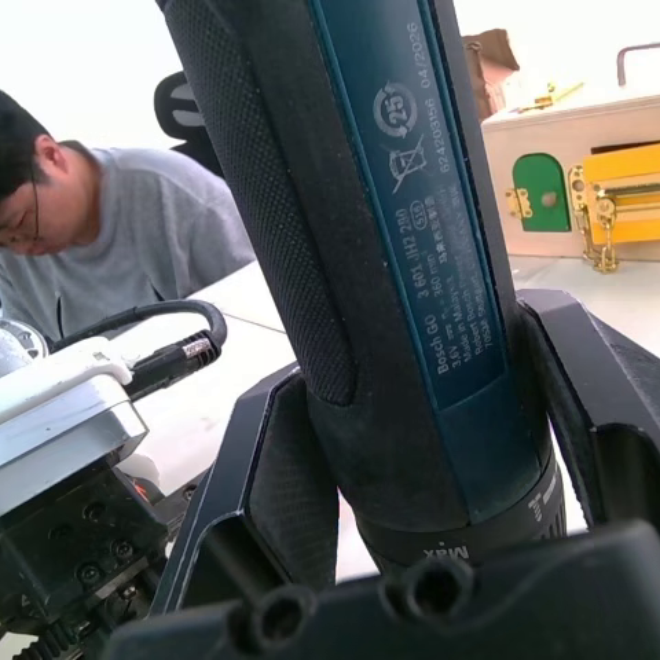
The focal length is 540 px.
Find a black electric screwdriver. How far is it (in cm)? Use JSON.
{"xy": [344, 131], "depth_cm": 5.7}
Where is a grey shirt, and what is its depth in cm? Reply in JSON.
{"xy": [173, 237], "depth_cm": 86.0}
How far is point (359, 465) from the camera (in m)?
0.075
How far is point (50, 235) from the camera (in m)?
0.819
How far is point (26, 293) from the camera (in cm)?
91.0
